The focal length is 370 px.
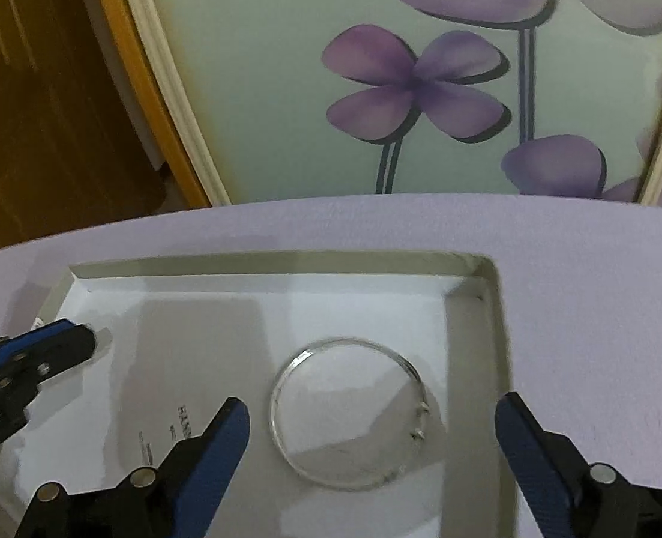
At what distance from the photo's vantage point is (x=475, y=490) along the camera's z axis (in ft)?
0.37

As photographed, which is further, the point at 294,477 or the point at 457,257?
the point at 457,257

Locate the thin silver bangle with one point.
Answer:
(350,414)

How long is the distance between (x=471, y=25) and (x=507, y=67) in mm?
82

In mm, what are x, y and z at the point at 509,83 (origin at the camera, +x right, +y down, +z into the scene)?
(249, -277, 445)

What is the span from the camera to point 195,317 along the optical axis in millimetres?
204

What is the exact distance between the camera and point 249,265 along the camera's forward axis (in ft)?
0.66

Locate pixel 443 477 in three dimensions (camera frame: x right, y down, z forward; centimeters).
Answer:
(4.2, 8.0, 12.1)

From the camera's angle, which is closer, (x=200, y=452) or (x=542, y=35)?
(x=200, y=452)

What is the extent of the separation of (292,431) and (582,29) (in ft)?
1.89

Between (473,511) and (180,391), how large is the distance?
0.15 m

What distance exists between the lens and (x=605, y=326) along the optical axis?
5.77 inches

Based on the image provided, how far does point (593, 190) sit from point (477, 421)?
605 millimetres

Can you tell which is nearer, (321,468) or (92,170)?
(321,468)

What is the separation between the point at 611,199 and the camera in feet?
1.74

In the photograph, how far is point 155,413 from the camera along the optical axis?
0.551 feet

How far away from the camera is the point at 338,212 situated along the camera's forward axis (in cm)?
24.6

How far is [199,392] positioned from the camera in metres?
0.17
